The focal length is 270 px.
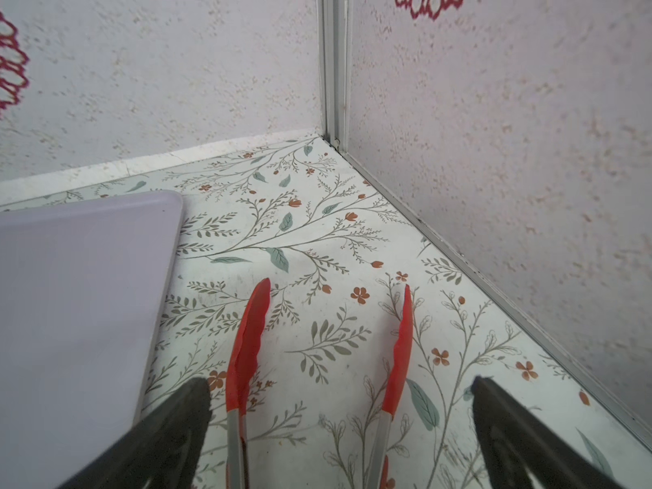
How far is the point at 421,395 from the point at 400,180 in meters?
0.295

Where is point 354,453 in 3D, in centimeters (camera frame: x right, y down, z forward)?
(1.8, 12.0, 17.0)

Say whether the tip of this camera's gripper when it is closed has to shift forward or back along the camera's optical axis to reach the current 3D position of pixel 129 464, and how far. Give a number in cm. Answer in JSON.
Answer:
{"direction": "back", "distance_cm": 3.0}

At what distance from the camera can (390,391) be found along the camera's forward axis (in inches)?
6.76

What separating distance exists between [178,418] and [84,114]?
460 mm

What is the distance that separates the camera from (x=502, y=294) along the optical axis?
29.8 centimetres

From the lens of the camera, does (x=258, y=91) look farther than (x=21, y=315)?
Yes

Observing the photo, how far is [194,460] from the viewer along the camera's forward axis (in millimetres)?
89

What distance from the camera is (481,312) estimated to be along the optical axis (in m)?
0.230

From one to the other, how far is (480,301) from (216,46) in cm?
45.5

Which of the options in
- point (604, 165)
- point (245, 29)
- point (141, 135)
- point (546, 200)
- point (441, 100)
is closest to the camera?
point (604, 165)

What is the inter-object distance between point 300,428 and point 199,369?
8.5 centimetres

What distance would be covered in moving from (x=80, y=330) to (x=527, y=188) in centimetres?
40.0

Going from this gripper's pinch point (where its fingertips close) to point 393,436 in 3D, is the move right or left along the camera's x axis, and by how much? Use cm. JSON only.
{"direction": "right", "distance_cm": 3.9}

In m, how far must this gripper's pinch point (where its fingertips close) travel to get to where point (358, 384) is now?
0.113

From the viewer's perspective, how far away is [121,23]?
344 millimetres

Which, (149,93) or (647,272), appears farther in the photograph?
(149,93)

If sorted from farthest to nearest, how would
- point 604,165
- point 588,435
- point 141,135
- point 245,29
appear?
1. point 141,135
2. point 245,29
3. point 604,165
4. point 588,435

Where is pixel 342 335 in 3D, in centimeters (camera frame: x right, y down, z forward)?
(1.4, 6.9, 22.2)

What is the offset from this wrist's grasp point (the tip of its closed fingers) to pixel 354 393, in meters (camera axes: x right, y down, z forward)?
(0.016, 0.049, 0.097)

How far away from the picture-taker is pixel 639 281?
0.617 ft

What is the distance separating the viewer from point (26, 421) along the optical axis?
18.8 centimetres

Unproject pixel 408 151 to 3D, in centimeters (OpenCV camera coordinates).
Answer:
(11.8, -12.3, 37.8)

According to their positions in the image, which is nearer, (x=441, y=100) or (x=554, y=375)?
(x=554, y=375)

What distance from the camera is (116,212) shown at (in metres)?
0.338

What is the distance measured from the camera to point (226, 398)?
0.563 ft
